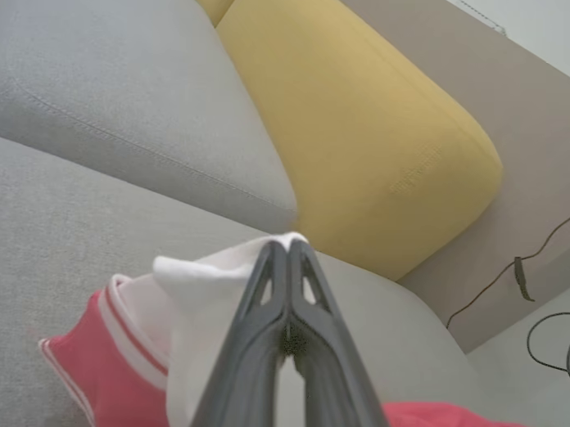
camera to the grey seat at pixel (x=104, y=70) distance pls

587 millimeters

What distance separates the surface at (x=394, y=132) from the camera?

778 millimeters

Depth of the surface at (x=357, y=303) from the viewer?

585 millimeters

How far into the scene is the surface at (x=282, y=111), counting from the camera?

1033 millimeters

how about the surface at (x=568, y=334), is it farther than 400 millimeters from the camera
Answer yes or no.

yes

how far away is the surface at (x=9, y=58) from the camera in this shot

501 millimeters

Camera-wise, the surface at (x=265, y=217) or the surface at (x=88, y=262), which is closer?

the surface at (x=88, y=262)

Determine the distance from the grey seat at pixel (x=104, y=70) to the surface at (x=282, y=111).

519 millimeters

